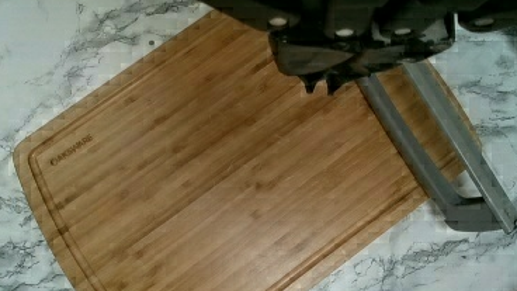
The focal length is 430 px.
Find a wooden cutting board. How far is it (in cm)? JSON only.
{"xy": [208, 191], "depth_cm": 43.8}
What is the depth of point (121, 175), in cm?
44.4
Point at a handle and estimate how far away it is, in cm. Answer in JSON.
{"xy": [416, 159], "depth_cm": 41.9}
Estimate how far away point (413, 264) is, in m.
0.44
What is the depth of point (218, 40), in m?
0.47
